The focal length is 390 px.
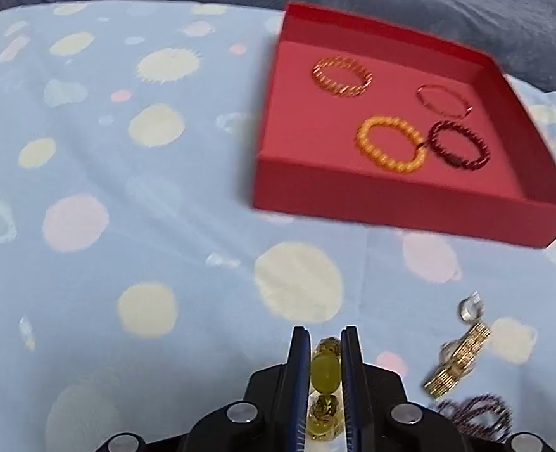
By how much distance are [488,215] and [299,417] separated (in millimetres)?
213

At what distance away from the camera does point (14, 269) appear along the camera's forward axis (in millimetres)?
203

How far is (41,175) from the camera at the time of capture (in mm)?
247

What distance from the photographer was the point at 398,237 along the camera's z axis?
25.3 cm

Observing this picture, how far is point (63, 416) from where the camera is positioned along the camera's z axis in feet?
0.526

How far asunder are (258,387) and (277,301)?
124mm

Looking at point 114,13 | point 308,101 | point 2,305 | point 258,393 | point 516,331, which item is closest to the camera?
point 258,393

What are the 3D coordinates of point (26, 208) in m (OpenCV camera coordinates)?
(-0.175, -0.013, 0.229)

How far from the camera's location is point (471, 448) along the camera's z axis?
66 millimetres

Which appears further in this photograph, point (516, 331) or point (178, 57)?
point (178, 57)

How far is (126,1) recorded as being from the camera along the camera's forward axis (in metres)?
0.431

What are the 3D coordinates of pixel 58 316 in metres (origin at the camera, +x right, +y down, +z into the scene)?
(-0.125, 0.049, 0.191)

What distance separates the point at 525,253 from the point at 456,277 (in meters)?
0.078

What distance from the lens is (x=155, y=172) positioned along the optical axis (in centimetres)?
26.1

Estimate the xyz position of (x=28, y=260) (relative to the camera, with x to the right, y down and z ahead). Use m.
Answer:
(-0.157, 0.020, 0.208)

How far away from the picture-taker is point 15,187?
23.8 centimetres

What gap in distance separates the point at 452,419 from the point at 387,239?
12.4cm

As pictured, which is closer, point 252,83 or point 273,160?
point 273,160

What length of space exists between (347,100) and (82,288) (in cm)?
26.7

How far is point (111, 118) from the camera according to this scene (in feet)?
0.949

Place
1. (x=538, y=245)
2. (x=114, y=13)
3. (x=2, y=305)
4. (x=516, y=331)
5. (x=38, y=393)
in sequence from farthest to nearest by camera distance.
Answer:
(x=114, y=13) → (x=538, y=245) → (x=516, y=331) → (x=2, y=305) → (x=38, y=393)

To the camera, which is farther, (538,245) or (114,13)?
(114,13)

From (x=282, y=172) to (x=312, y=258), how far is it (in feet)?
0.183
